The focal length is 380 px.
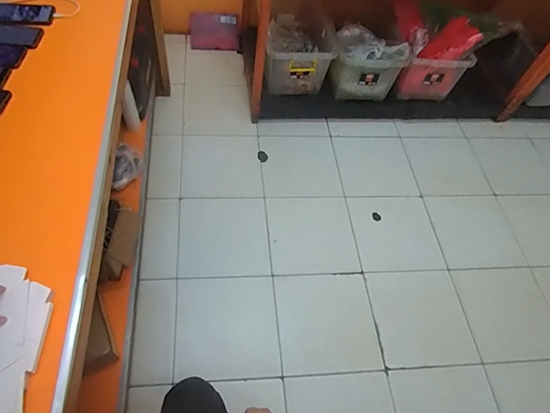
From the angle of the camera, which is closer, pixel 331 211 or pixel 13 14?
pixel 13 14

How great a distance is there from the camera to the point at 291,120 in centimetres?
222.9

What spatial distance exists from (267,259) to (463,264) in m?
0.96

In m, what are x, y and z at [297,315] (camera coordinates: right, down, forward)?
(0.093, 0.467, 1.608)

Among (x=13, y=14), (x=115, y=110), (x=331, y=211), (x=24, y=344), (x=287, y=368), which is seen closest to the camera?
(x=24, y=344)

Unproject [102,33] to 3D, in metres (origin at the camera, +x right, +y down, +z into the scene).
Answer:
(-0.803, -0.801, 1.726)

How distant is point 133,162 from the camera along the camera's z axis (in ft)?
5.13

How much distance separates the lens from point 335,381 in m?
1.47

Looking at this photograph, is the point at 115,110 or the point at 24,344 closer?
the point at 24,344

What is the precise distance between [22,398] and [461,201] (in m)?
2.01

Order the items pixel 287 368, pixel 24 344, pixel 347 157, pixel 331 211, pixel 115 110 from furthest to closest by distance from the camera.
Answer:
1. pixel 347 157
2. pixel 331 211
3. pixel 287 368
4. pixel 115 110
5. pixel 24 344

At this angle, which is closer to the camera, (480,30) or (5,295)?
(5,295)

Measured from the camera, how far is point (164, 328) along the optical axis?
1492 mm

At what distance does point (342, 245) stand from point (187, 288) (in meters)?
0.75

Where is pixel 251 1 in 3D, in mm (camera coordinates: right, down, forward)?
(-148, -1257, 2343)

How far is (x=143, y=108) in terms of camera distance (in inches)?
68.54

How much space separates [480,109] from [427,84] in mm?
474

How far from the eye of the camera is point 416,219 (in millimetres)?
1912

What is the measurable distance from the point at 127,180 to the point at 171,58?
1.17m

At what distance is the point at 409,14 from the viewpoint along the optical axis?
240.6cm

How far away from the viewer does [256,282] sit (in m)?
1.65

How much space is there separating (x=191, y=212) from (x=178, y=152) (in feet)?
1.27

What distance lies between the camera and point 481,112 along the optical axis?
2377 millimetres
